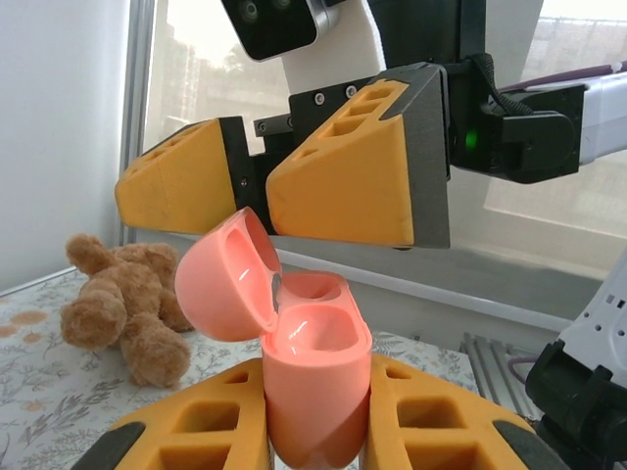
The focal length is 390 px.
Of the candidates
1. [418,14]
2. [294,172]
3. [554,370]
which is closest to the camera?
[294,172]

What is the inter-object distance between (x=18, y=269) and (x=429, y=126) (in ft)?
2.49

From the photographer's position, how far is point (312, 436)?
6.8cm

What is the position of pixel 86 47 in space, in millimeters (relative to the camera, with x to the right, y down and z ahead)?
(-391, -330, 670)

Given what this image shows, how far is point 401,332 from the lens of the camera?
31.73 inches

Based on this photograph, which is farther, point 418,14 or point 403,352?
point 403,352

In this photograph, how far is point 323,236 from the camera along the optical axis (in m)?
0.10

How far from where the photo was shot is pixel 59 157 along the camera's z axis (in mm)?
673

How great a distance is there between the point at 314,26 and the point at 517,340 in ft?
2.52

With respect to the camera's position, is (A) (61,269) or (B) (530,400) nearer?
(B) (530,400)

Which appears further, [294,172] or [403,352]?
[403,352]

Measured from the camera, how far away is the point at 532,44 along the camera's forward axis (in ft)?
2.21

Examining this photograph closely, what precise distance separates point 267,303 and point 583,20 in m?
0.84

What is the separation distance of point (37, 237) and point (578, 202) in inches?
38.16

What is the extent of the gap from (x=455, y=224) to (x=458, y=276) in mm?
104

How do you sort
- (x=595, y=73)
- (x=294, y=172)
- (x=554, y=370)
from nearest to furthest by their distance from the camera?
(x=294, y=172), (x=595, y=73), (x=554, y=370)

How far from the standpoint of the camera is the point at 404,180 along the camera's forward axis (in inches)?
3.81

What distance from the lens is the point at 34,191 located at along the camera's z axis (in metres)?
0.64

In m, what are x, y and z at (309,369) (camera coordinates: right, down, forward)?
(0.000, 0.022, 0.064)

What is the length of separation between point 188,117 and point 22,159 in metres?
0.32

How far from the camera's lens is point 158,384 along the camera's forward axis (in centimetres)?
43.7

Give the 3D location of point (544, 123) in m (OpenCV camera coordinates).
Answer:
(0.136, -0.065, 0.221)

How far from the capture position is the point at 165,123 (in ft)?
2.72
